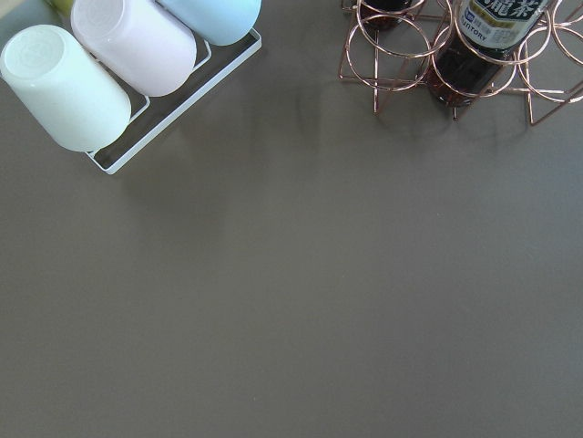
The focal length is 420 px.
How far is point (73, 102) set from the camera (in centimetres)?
32.3

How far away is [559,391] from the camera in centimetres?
41.9

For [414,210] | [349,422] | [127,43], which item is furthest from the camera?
[414,210]

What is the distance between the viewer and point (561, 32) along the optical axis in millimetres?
504

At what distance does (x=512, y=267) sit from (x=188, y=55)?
0.384m

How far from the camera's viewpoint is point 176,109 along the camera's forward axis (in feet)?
1.509

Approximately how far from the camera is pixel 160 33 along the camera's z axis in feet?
1.126

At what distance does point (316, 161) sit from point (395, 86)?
0.131 meters

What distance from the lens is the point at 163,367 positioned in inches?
16.30

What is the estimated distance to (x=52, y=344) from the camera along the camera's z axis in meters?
0.415

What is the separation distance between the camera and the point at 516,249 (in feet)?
1.472

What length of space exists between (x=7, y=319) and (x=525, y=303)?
0.523 metres

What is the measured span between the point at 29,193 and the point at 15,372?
0.179m

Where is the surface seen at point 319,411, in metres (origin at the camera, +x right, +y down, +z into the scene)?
(0.026, 0.184, 0.410)

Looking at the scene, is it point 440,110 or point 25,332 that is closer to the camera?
point 25,332

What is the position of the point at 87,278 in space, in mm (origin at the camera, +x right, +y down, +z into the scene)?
(-207, 58, 429)

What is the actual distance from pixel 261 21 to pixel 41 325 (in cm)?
40.5

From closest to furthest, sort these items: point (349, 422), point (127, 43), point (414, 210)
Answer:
point (127, 43) → point (349, 422) → point (414, 210)

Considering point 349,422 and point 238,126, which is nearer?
point 349,422

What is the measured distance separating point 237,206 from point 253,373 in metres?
0.169

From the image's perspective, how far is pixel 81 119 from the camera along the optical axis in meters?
0.337

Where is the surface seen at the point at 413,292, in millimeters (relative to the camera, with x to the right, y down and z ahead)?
(125, 73, 436)

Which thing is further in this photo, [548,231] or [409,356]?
[548,231]
